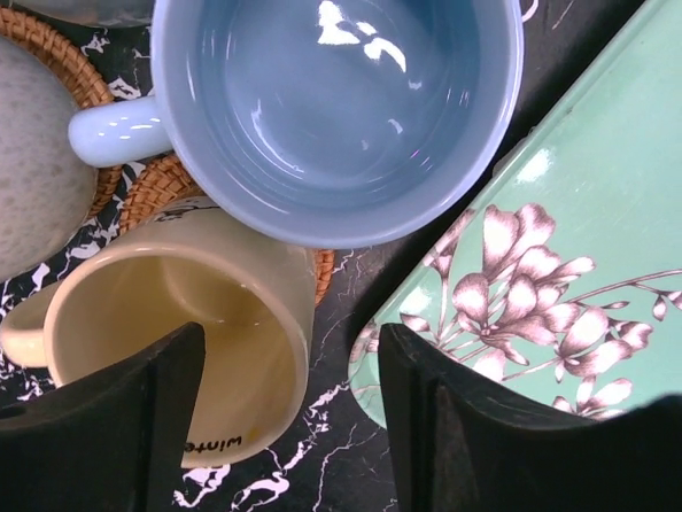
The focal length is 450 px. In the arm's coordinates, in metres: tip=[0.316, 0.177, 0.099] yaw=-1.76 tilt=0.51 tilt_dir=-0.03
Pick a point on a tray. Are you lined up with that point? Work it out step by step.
Tray: pixel (550, 287)
Where the gripper would land: (290, 330)
Gap right in the picture ≈ 0.122 m
Gap up in the picture ≈ -0.013 m (as if seen from straight overhead; perspective puts the point's pixel above the landing spot)
Picture right, in the arm's axes = (cos(yaw), sin(yaw)) = (cos(-1.76), sin(-1.76)) = (-0.188, -0.982)
Picture up, in the arm's axes = (-sin(yaw), cos(yaw)) = (0.982, -0.188)
Move = gap right × picture right + gap up × picture up = 0.122 × (-0.188, -0.982) + (-0.013) × (0.982, -0.188) = (-0.036, -0.117) m
Target = tip + move = (0.316, 0.177) + (-0.036, -0.117) = (0.280, 0.060) m
Distance to move = √((-0.036)² + (-0.117)²) = 0.122 m
Lined up (within 0.02 m)? 0.122 ≥ 0.02, so no
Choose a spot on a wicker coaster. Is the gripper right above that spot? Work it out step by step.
Wicker coaster: pixel (28, 31)
Where the gripper would land: (290, 330)
Gap right in the picture ≈ -0.119 m
Gap up in the picture ≈ 0.097 m
Picture right, in the arm's axes = (cos(yaw), sin(yaw)) = (cos(-1.76), sin(-1.76)) = (-0.188, -0.982)
Picture up, in the arm's axes = (-sin(yaw), cos(yaw)) = (0.982, -0.188)
Move = gap right × picture right + gap up × picture up = -0.119 × (-0.188, -0.982) + 0.097 × (0.982, -0.188) = (0.118, 0.099) m
Target = tip + move = (0.316, 0.177) + (0.118, 0.099) = (0.434, 0.276) m
Distance to move = √(0.118² + 0.099²) = 0.154 m
Lined up (within 0.02 m)? 0.154 ≥ 0.02, so no
